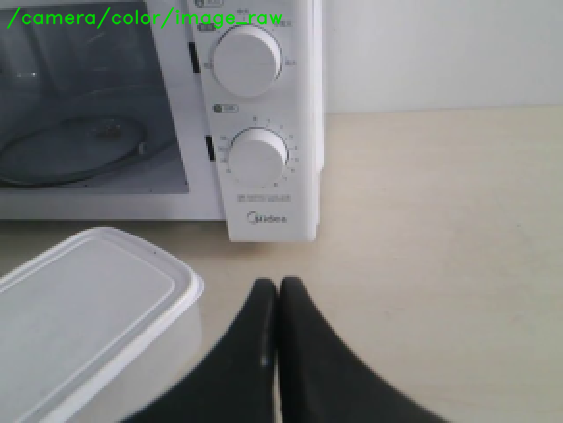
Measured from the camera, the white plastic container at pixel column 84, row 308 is 29cm away.
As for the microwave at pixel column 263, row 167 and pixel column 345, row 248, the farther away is pixel column 345, row 248.
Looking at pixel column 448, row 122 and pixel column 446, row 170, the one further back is pixel column 448, row 122.
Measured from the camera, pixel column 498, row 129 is 58cm away.
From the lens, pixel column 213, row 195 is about 40cm away.
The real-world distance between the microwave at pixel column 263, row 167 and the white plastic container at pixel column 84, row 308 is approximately 16cm.
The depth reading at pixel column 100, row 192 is 43cm.
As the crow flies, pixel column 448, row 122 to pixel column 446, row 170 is 14cm.
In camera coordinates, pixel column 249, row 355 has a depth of 8cm.
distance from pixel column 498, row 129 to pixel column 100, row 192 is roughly 50cm
